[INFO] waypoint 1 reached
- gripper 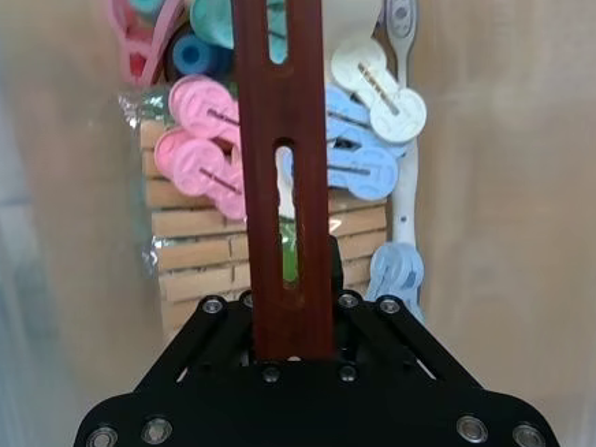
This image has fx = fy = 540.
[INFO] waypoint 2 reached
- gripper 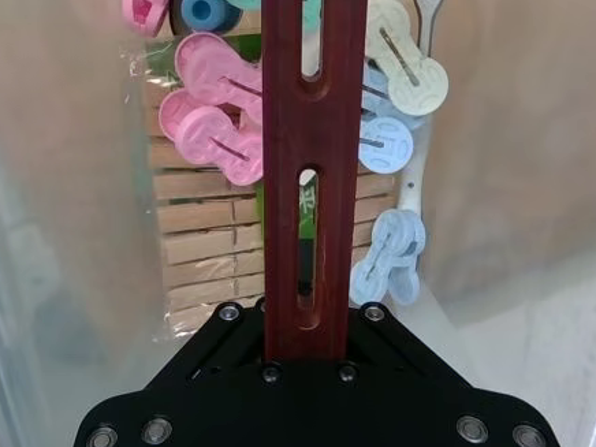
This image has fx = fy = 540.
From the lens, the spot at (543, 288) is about forty-one centimetres away.
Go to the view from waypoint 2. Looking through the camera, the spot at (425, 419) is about twelve centimetres away.
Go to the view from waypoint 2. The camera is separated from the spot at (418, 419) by twelve centimetres.
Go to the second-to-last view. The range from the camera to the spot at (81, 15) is twenty-seven centimetres.
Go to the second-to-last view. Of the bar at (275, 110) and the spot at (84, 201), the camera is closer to the bar at (275, 110).
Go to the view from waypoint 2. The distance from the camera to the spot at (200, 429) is eleven centimetres.
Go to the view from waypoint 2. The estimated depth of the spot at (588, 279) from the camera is forty-one centimetres.
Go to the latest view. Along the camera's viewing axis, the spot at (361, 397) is twelve centimetres out.
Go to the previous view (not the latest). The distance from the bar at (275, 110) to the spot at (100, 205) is twenty-one centimetres.
